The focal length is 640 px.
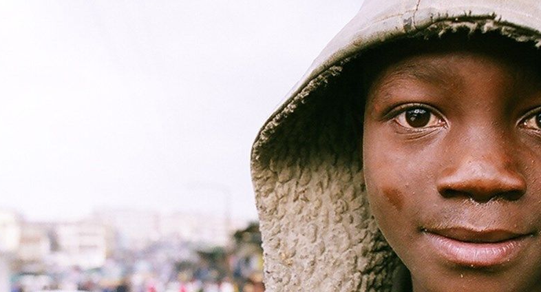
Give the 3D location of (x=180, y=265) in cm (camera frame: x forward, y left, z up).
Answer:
(4612, 637, -849)

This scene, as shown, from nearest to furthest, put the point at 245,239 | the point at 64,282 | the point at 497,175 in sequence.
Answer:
the point at 497,175
the point at 245,239
the point at 64,282

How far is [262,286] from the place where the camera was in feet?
37.1

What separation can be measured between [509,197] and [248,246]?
18573 millimetres

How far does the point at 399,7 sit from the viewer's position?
1.08 m

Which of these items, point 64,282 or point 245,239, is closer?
point 245,239

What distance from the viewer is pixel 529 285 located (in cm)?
110

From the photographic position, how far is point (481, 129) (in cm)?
103

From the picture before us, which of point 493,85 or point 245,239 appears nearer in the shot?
point 493,85

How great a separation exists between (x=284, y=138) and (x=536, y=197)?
23.6 inches

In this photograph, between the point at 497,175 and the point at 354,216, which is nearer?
the point at 497,175

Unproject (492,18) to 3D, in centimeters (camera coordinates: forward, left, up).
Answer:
(98, -34, 20)

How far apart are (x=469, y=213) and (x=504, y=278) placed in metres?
0.13

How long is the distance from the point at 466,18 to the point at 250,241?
17.8 m

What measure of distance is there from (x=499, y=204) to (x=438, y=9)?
0.33 meters

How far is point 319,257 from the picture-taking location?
1.52 meters

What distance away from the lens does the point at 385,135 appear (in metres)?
1.17

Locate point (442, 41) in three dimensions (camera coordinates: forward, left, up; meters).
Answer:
(1.08, -0.29, 0.18)

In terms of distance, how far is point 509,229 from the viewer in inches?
40.5

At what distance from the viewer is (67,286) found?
2767 cm

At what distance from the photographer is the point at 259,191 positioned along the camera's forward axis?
58.5 inches

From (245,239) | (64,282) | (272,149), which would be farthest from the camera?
(64,282)

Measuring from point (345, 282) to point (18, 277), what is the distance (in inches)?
1414
